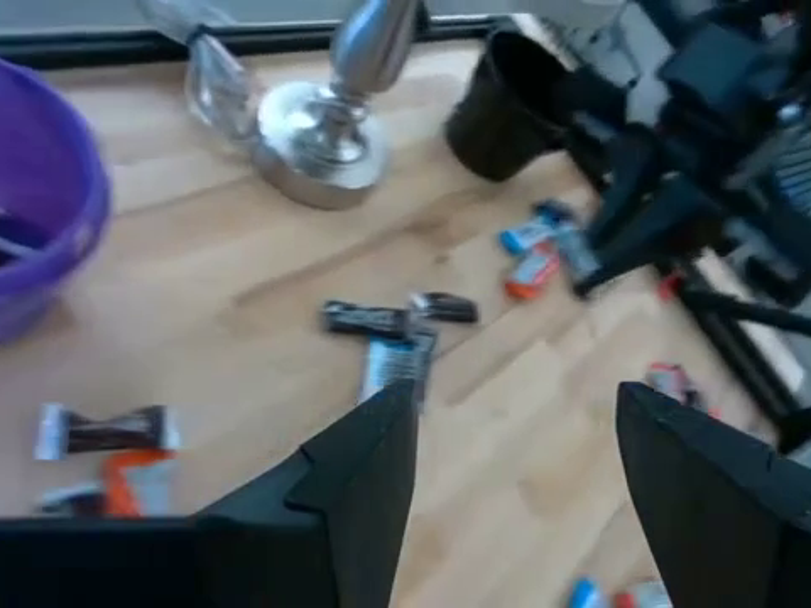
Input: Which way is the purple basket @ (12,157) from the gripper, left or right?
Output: Left.
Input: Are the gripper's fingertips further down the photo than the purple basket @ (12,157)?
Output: Yes.
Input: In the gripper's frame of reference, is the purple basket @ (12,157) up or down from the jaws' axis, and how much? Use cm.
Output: Up: 2.9 cm.
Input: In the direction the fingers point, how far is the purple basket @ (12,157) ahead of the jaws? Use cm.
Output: Approx. 25.0 cm.
